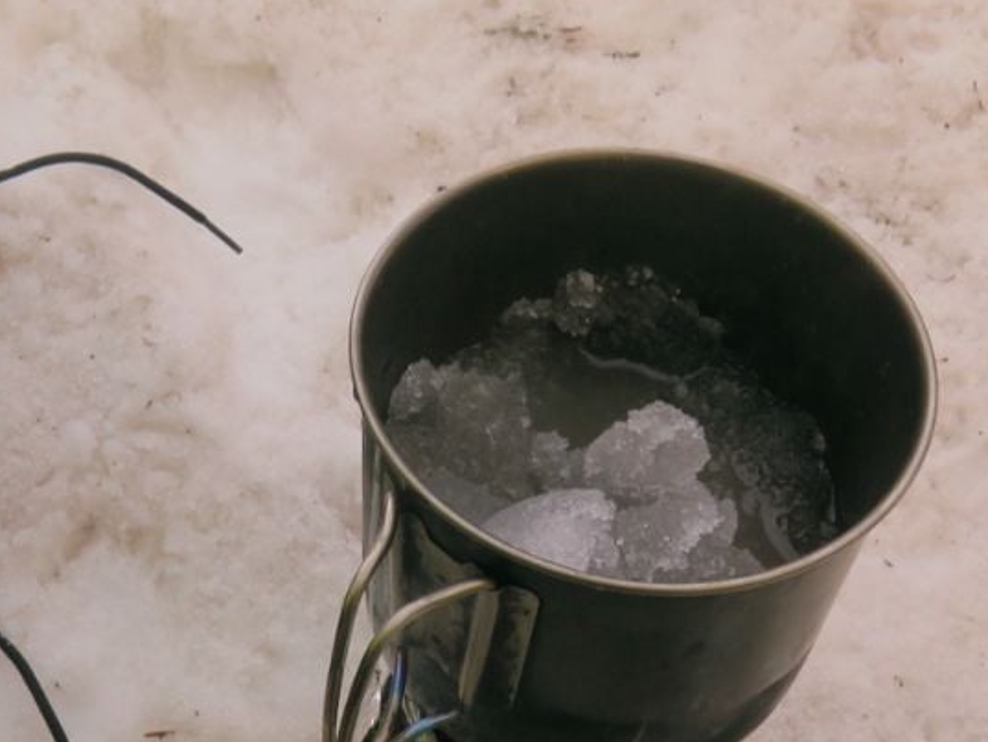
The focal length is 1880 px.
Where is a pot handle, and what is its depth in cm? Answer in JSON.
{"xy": [367, 669], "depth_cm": 37.6}
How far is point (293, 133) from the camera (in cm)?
65.6
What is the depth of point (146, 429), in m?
0.59
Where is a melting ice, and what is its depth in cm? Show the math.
Position in the image: (619, 437)
Edge pixels: (402, 378), (828, 496)
Size in the image = √((828 - 402)² + (496 - 378)²) = 442 px
Real size ≈ 10.1 cm
Depth = focal length × real size / size in the image = 1880 × 10.1 / 442 = 43.0 cm
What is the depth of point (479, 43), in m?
0.68
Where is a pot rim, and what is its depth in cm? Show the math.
Position in the image: (630, 584)
Edge pixels: (354, 319), (928, 440)
Size in the image = √((928 - 354)² + (440 - 319)²) = 587 px
Real size ≈ 11.1 cm
Depth = focal length × real size / size in the image = 1880 × 11.1 / 587 = 35.6 cm
